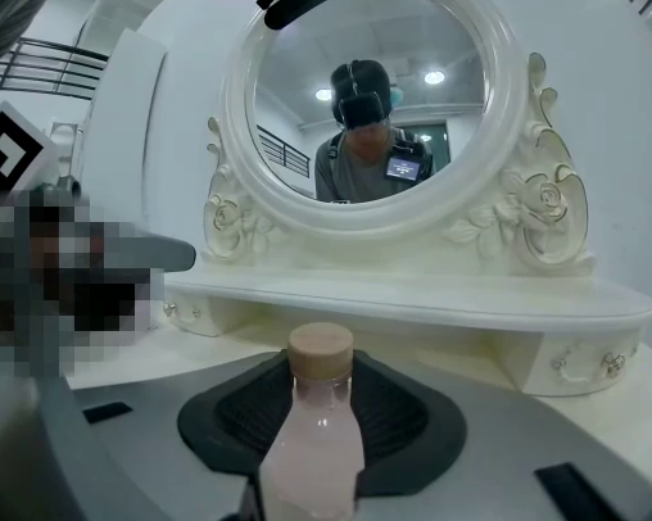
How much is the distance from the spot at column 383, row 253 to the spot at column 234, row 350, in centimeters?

24 centimeters

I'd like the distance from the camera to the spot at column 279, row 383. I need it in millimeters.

83 millimeters

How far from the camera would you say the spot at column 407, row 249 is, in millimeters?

243 millimeters

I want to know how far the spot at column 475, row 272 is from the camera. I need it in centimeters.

21 centimeters

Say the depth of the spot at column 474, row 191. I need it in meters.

0.19 meters

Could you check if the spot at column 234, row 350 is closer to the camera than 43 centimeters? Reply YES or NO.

YES

